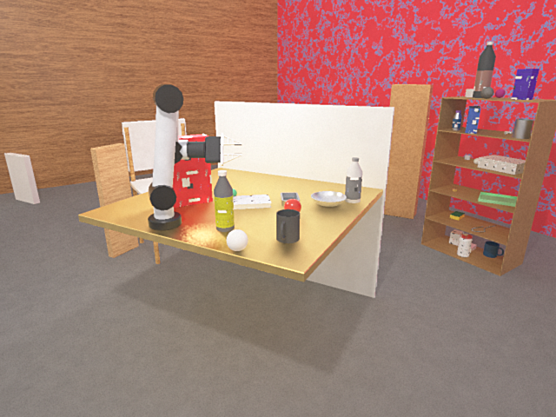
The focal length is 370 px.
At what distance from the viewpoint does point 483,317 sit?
182.6 cm

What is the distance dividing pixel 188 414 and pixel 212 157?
0.92 metres

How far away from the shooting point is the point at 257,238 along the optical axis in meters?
1.24

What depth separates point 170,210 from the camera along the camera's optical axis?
1321 mm

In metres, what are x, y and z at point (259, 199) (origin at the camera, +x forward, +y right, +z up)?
(1.576, -0.080, 0.039)

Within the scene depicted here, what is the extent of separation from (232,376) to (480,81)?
2112 millimetres

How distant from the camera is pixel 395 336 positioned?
169.2 cm

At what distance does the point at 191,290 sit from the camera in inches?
81.06

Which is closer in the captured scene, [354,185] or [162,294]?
[354,185]

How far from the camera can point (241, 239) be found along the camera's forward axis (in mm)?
1118

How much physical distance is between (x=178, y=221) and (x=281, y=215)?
38.3cm

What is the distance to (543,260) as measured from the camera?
239.9 cm

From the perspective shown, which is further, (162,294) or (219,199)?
(162,294)

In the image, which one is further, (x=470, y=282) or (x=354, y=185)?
(x=470, y=282)

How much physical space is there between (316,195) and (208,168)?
0.48 m

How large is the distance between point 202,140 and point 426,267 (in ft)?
5.30

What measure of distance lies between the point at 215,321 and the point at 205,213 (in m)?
0.62

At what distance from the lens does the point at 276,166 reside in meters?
2.04

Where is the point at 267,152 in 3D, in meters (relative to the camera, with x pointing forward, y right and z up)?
(2.039, -0.060, 0.310)

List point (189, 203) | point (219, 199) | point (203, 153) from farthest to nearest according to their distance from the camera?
point (189, 203) → point (203, 153) → point (219, 199)

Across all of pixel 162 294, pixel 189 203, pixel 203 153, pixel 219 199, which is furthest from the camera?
pixel 162 294

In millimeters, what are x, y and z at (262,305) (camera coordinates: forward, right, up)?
(1925, -79, -506)

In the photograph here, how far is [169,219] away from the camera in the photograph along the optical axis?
1314mm
